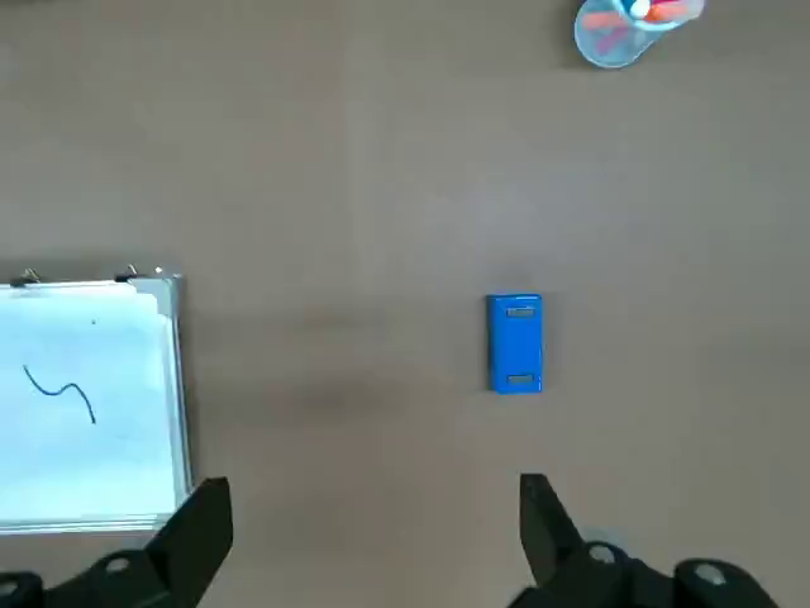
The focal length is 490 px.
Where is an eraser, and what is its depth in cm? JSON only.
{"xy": [514, 343], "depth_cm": 52.7}
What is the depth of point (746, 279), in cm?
54.4
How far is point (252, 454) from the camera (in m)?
0.574
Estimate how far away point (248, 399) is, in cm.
56.7
